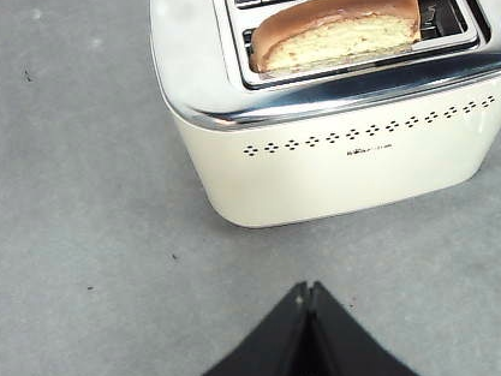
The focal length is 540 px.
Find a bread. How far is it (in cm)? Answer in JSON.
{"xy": [345, 25], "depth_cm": 31.7}
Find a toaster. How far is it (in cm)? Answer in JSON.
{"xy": [316, 141], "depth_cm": 34.2}
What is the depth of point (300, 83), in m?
0.32
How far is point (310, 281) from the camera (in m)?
0.46
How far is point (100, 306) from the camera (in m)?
0.45
